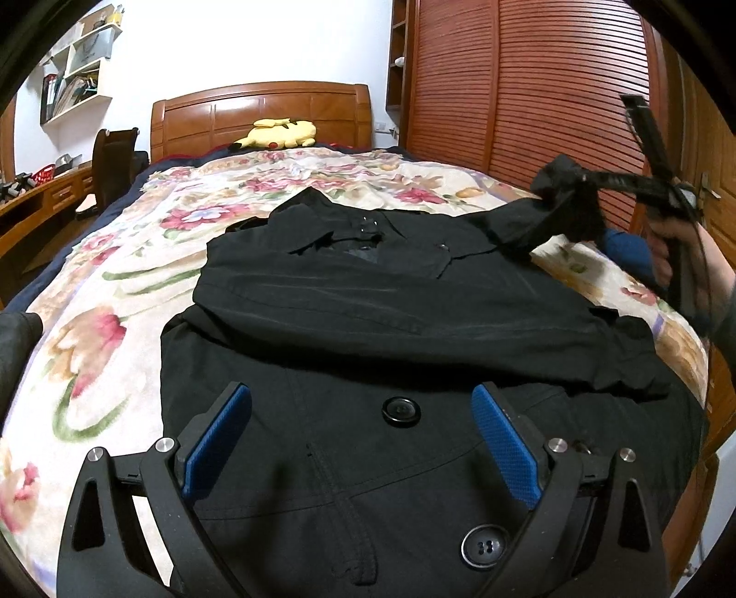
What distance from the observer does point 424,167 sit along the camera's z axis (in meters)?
0.854

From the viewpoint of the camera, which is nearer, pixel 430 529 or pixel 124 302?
pixel 430 529

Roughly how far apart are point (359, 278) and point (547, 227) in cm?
24.3

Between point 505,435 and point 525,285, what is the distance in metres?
0.275

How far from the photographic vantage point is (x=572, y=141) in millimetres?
561

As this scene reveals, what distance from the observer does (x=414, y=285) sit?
0.886 feet

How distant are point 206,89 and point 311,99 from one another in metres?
0.646

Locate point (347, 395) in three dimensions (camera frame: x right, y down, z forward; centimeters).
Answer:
(-0.8, 5.5, 17.6)

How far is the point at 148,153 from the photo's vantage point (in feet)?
3.670

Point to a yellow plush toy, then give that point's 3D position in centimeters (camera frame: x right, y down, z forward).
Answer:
[281,134], at (-40.6, -90.8, 122.6)

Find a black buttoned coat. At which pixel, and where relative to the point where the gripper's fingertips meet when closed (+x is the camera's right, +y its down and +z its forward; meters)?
[377, 313], offset (0.015, -0.032, 0.096)

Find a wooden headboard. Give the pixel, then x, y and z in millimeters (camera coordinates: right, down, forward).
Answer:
[262,115], at (-557, -1114, 1283)

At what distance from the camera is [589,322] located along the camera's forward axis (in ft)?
0.708

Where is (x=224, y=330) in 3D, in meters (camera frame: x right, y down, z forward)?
(-0.107, 0.016, 0.206)

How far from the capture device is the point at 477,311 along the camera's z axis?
23.8 centimetres

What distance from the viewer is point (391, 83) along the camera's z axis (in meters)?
1.442

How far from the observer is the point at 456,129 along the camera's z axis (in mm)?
1033

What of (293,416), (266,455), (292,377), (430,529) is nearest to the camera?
(430,529)

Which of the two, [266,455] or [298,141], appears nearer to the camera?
[266,455]

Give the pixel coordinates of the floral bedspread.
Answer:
(92, 331)

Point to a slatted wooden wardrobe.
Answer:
[529, 83]

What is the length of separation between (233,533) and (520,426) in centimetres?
13.1
